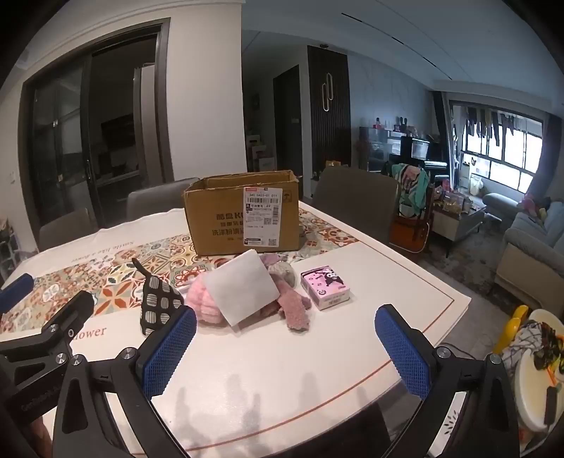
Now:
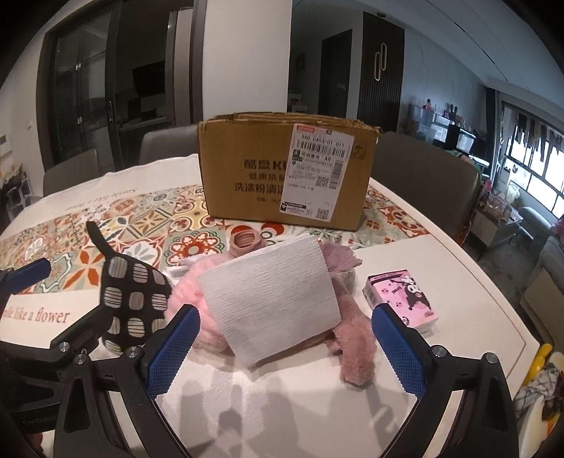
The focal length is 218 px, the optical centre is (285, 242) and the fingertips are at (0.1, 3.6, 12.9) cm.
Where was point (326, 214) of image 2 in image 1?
[274, 242]
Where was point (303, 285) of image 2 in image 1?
[252, 274]
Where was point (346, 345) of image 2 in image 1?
[285, 306]
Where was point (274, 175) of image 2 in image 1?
[236, 222]
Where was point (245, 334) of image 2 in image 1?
[229, 305]
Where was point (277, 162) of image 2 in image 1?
[237, 213]
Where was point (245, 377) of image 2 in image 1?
[233, 336]
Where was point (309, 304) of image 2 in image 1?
[258, 284]
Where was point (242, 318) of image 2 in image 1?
[226, 295]
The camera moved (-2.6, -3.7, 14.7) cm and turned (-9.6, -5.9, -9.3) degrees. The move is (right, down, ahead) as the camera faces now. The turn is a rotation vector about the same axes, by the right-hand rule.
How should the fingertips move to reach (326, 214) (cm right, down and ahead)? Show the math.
In image 1: (274, 242)
Lens distortion: small
With the camera's turn undone = (274, 242) rotated by (9.6, 5.9, 9.3) degrees = (300, 205)
Parallax in x = 300 - 326 = -26 px
Pixels from centre = 300 - 285 = 15 px
Depth = (focal length · move right - pixels from centre · move ahead) / parallax = (218 · (-2.6) - 15 · 14.7) / (-26) = (-566.8 - 220.5) / (-26) = -787.3 / (-26) = 30.3 cm
Right of the camera = (x - centre x) · depth / focal length = (326 - 285) · 30.3 / 218 = 5.7 cm
Down from the camera = (y - centre y) · depth / focal length = (214 - 242) · 30.3 / 218 = -3.9 cm
From the fingertips = (right, down, depth) - fingertips = (5.7, -3.9, 30.3) - (0.1, 3.6, 12.9) = (5.6, -7.5, 17.4) cm
Between the fingers? no
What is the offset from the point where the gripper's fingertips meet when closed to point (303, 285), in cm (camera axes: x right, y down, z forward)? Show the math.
In image 1: (252, 274)
Lens distortion: small
With the camera's turn undone = (252, 274) rotated by (9.6, 5.9, 9.3) degrees = (273, 233)
Parallax in y = 233 - 285 = -52 px
Pixels from centre = 233 - 242 = -9 px
Depth = (focal length · move down - pixels from centre · move ahead) / parallax = (218 · (-3.7) - (-9) · 14.7) / (-52) = (-806.6 - (-132.3)) / (-52) = -674.3 / (-52) = 13.0 cm
Right of the camera = (x - centre x) · depth / focal length = (303 - 285) · 13.0 / 218 = 1.1 cm
Down from the camera = (y - centre y) · depth / focal length = (285 - 242) · 13.0 / 218 = 2.6 cm
From the fingertips = (right, down, depth) - fingertips = (1.1, 2.6, 13.0) - (0.1, 3.6, 12.9) = (1.0, -1.0, 0.1) cm
Between the fingers? maybe
